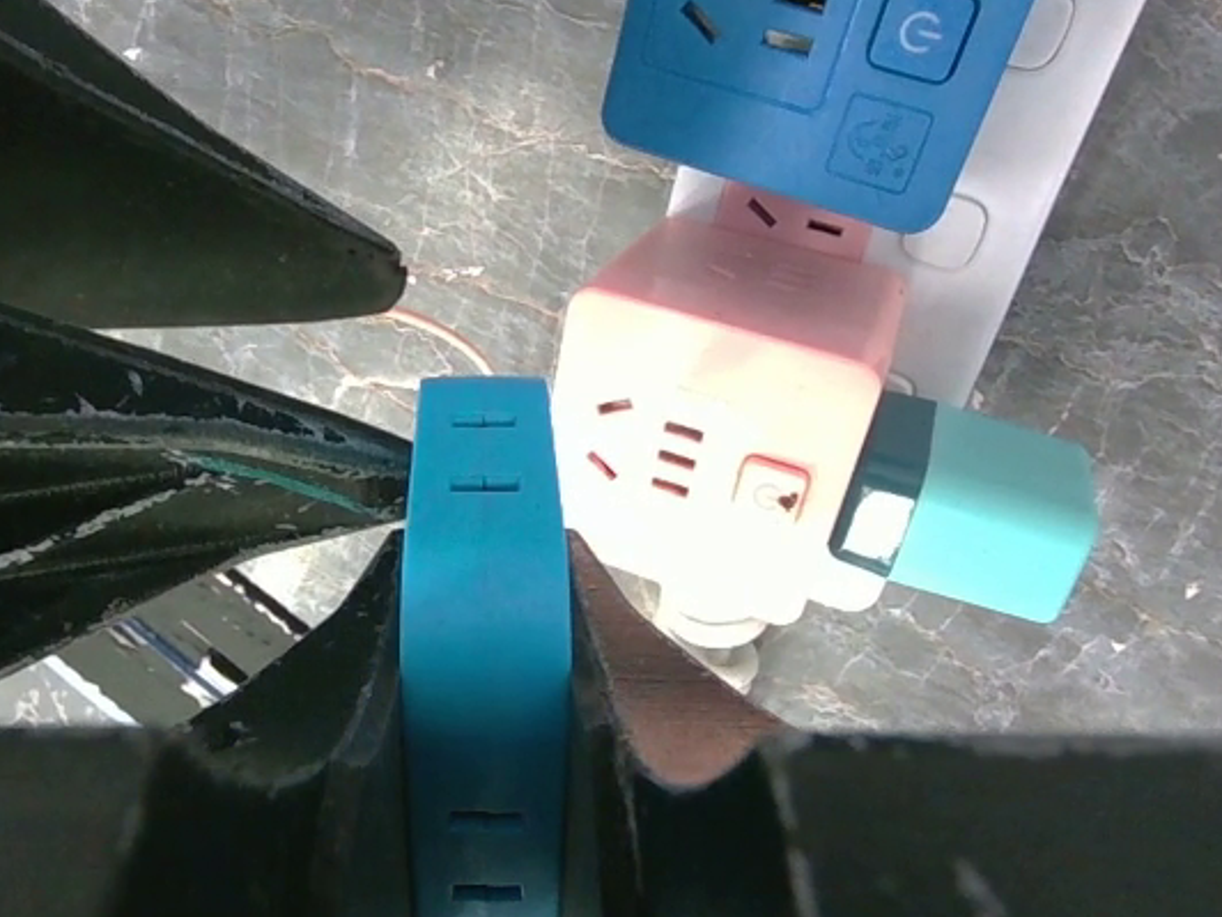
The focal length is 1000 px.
- Would 'it's to the left of the pink cube-shaped socket adapter @ (731, 329)' be a correct hint for locating the white power strip @ (961, 260) in this photo?
- no
- Hit the white power strip @ (961, 260) sideways toward the nearest side edge of the frame. Which way is that, right or left?
- right
- If a robot told to pick up whichever of the blue cube-shaped socket adapter @ (481, 582) or the pink cube-shaped socket adapter @ (731, 329) is on the right grabbed the wrong one, which did it grab?
- the blue cube-shaped socket adapter
